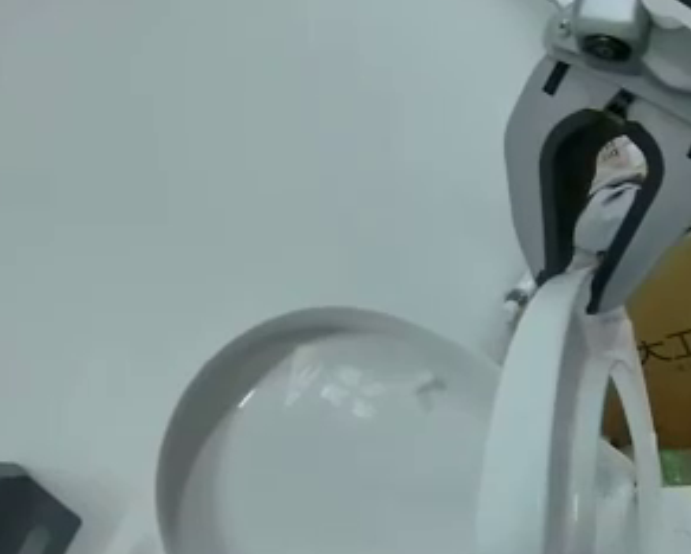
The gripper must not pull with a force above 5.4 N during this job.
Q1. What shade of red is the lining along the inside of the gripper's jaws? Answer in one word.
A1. Black

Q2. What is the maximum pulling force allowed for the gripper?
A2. 5.4 N

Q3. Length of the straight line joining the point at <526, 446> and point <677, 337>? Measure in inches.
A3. 26.9 inches

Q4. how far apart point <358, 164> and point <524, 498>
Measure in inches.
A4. 28.2 inches

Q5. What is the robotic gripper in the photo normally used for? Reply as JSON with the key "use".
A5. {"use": "grasping and holding objects"}

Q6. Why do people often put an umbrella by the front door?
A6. So that it is easy to grab on the way out if it is raining.

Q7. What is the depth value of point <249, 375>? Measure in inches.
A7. 12.4 inches

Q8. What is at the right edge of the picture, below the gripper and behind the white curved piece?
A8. It is a brown surface with dark Chinese characters on it.

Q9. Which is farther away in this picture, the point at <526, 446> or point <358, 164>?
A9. point <358, 164>

